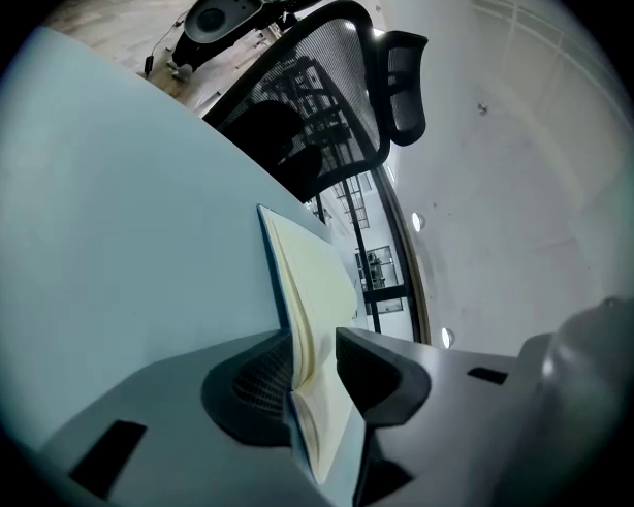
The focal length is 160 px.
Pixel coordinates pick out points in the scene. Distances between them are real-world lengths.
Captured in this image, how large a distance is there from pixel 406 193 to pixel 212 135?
514.6cm

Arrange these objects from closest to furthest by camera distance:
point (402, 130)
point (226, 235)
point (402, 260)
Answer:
1. point (226, 235)
2. point (402, 130)
3. point (402, 260)

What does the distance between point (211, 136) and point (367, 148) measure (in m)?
0.508

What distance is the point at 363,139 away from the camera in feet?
1.335

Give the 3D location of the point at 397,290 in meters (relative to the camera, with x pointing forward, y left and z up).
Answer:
(0.654, -0.366, -0.170)

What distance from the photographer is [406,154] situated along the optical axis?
288.8cm

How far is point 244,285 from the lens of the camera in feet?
0.276

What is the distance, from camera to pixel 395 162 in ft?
11.045

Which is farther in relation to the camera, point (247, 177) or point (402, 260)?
point (402, 260)

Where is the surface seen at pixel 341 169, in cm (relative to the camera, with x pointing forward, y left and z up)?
(49.3, -8.4, 28.9)

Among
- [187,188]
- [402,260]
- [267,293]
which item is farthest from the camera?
[402,260]

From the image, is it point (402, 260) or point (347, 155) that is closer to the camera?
point (347, 155)

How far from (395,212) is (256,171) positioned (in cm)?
72.8

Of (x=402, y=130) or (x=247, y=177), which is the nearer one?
(x=247, y=177)

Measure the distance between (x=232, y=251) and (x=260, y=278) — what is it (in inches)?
1.35

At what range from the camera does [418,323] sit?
599mm

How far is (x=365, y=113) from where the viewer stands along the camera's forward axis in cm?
32.6

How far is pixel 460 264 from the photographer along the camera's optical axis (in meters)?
3.053

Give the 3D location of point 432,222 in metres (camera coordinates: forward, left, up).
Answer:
(3.840, -3.321, 0.896)

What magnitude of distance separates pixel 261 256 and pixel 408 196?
5209mm

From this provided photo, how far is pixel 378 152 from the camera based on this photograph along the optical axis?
18.23 inches

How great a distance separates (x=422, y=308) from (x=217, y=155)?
819 millimetres

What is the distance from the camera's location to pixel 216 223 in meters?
0.076
